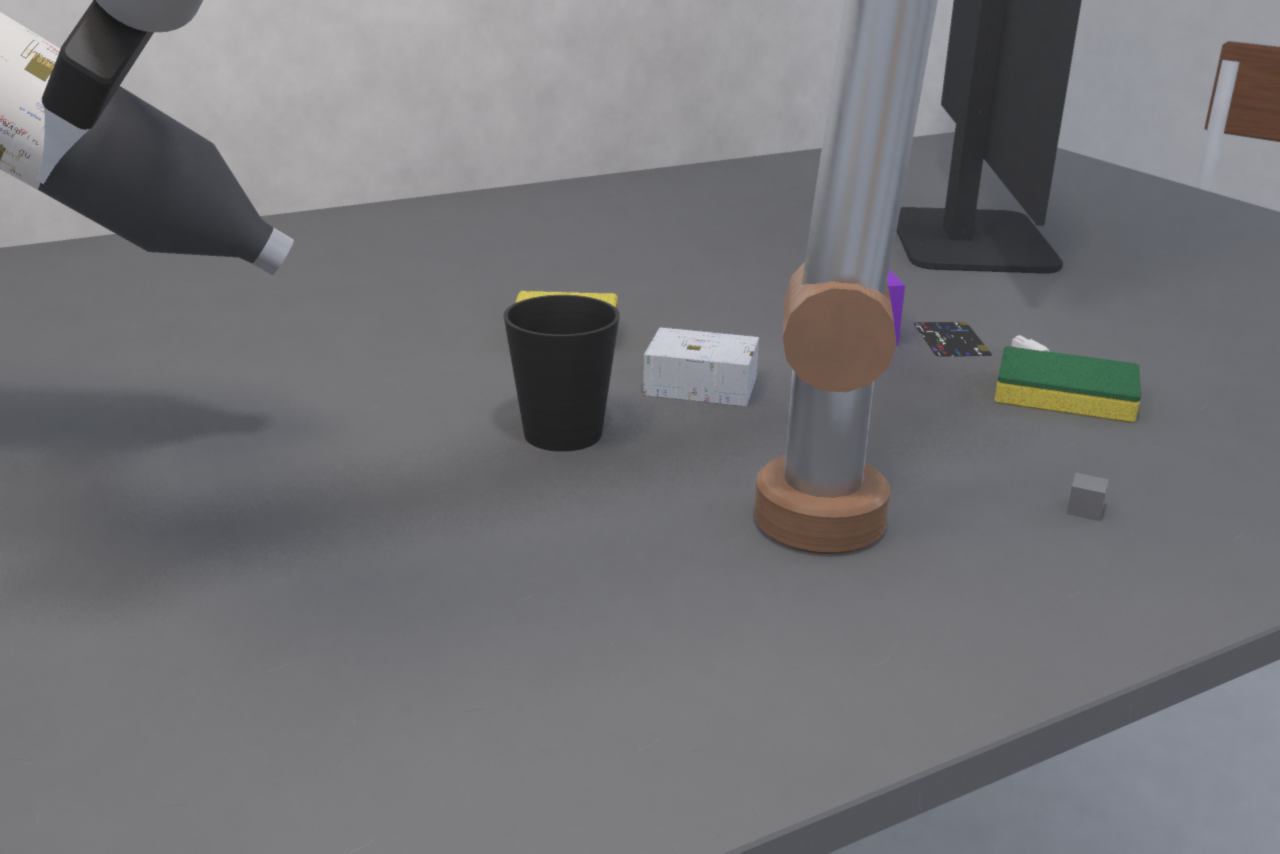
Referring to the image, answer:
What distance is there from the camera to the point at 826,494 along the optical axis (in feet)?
2.738

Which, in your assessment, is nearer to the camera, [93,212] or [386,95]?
[93,212]

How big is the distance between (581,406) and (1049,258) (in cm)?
69.3

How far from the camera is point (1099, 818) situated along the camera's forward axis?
1638 millimetres

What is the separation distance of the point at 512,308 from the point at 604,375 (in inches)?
3.53

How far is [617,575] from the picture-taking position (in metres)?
0.809

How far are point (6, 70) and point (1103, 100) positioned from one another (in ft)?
11.264

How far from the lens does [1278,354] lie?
3.844ft

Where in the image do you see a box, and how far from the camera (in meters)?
(701,366), 1.038 meters

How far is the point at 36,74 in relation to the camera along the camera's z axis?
2.554 ft

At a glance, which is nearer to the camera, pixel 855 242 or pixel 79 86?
pixel 79 86

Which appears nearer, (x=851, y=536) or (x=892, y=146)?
(x=892, y=146)

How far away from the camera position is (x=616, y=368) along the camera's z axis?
3.656 feet

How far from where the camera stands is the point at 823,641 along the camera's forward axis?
747 millimetres

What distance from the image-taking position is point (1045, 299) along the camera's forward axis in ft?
4.257

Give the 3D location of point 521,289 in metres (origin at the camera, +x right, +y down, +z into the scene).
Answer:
(-0.124, -0.144, 1.297)

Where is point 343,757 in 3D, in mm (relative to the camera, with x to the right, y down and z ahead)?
(-155, 173, 648)

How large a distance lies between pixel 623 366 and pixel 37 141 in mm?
512

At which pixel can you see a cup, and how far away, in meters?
[562, 367], 0.924 meters
